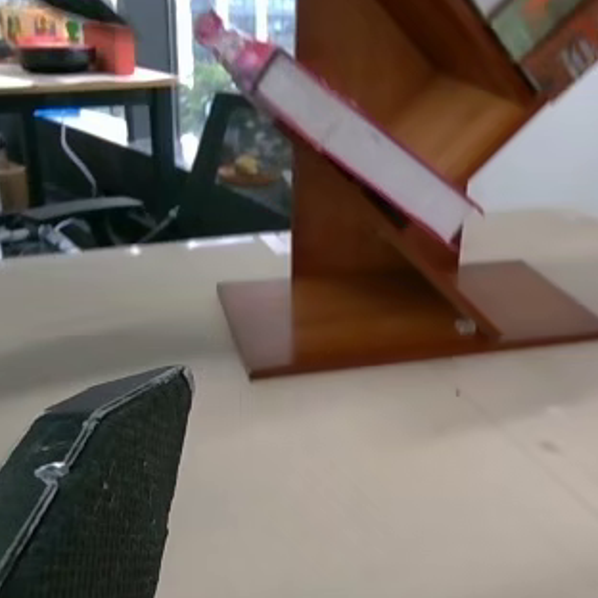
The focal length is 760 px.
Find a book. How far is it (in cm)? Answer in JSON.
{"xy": [269, 75], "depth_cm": 41.4}
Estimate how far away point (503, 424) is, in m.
0.48
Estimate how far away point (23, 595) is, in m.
0.06
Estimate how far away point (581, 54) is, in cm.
49.8
